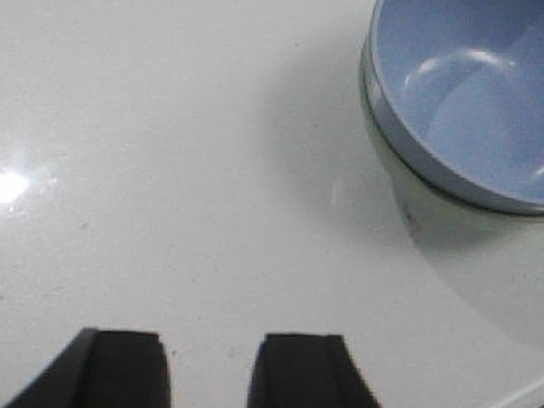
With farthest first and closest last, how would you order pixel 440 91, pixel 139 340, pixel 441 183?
1. pixel 440 91
2. pixel 441 183
3. pixel 139 340

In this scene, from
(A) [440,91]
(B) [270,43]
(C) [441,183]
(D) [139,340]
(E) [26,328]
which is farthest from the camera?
(B) [270,43]

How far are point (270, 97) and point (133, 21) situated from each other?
0.09 meters

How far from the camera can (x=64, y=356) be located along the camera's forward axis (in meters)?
0.10

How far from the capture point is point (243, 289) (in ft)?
1.14

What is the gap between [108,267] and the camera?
351mm

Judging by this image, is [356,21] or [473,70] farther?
[356,21]

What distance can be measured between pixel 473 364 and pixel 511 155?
0.331ft

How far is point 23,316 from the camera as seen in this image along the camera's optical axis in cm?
34.0

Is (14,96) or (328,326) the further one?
(14,96)

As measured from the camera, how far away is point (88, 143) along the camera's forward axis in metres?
0.38

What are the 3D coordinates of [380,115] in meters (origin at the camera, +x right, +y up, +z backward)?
(0.045, 0.037, -0.312)

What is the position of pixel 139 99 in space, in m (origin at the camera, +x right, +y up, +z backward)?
(-0.071, 0.056, -0.389)

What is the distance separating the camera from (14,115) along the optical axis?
382 millimetres

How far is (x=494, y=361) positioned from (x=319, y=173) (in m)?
0.12

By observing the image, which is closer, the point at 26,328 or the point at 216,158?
the point at 26,328

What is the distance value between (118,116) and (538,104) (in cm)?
20.9

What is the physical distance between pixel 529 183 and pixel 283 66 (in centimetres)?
13.8

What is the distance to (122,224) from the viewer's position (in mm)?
360

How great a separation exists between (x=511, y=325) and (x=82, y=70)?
9.91 inches

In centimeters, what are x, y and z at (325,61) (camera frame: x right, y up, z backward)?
(2.9, 7.7, -40.1)

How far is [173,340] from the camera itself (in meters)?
0.34

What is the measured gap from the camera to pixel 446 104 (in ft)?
1.20
